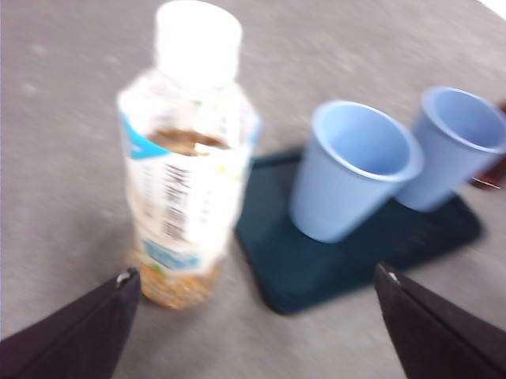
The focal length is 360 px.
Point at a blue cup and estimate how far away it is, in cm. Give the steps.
Position in the image: (360, 154)
Opposite edges: (289, 208), (392, 119)
Span in the image = sqrt((392 - 289)^2 + (208 - 119)^2) = 136 px
True span ≈ 12.2 cm
Depth = focal length * true span / span in the image = 360 * 12.2 / 136 = 32.3 cm
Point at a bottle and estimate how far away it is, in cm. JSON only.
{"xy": [190, 124], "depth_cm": 14.8}
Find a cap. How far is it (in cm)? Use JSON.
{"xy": [198, 39], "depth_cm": 12.8}
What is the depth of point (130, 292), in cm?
11.3
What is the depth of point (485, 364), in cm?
7.0
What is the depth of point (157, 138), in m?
0.148
